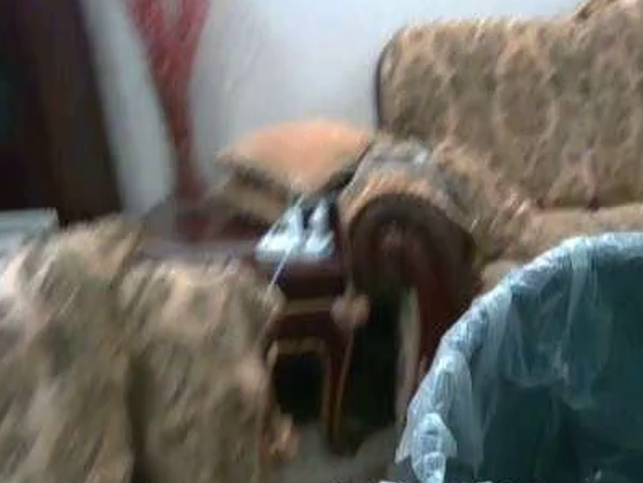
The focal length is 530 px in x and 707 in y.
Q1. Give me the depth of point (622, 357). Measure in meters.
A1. 0.23

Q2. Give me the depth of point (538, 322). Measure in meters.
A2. 0.23

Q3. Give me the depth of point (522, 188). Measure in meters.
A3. 1.83

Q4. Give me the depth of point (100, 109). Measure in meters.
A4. 2.34

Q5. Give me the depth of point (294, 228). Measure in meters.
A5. 1.58

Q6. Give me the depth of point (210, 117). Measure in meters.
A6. 2.32

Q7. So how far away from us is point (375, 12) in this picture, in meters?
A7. 2.15

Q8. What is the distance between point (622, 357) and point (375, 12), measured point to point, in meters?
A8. 2.05

